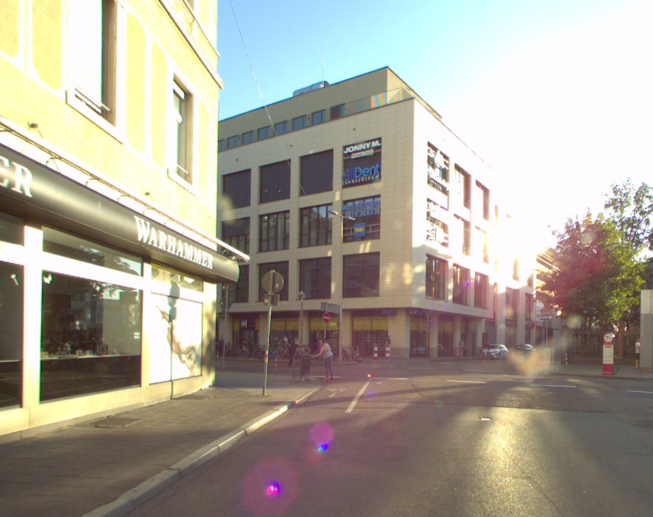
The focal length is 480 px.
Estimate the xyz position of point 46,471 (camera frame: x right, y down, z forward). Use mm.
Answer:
(-3000, 2321, 5601)

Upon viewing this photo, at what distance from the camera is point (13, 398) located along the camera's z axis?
718 cm

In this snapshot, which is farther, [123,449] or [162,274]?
[162,274]

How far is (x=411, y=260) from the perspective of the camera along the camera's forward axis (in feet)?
116

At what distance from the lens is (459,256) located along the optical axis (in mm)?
41576

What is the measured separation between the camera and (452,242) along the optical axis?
40659 mm

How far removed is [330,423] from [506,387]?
7.62 meters

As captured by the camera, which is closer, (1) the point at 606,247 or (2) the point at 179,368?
(2) the point at 179,368

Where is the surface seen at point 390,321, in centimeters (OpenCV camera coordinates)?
(518, 485, 3709)

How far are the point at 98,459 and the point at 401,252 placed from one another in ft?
102

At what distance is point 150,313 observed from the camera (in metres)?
11.0

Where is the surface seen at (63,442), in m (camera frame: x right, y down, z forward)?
(-3.57, 2.56, 7.11)

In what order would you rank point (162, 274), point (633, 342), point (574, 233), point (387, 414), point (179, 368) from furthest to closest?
1. point (574, 233)
2. point (633, 342)
3. point (162, 274)
4. point (179, 368)
5. point (387, 414)

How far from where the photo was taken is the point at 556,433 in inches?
280

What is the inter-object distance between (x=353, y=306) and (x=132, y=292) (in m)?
28.0

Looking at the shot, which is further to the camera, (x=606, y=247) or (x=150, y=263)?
(x=606, y=247)

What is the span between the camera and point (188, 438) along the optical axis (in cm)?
742

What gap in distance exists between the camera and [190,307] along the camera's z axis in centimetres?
1301

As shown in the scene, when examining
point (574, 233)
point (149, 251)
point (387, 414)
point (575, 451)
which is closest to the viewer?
point (575, 451)

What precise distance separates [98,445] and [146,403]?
12.2ft

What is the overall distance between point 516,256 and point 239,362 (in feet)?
137

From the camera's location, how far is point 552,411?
9.60 meters

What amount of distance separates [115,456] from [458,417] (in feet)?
19.0
